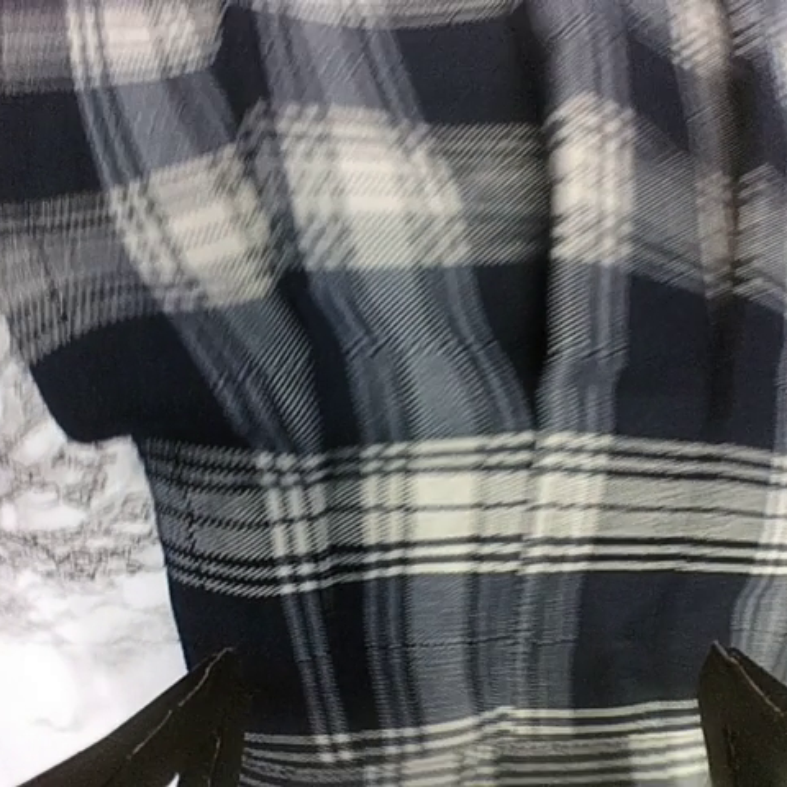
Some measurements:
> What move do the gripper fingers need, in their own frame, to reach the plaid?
The move is 14 mm to the right, 46 mm up and 65 mm forward.
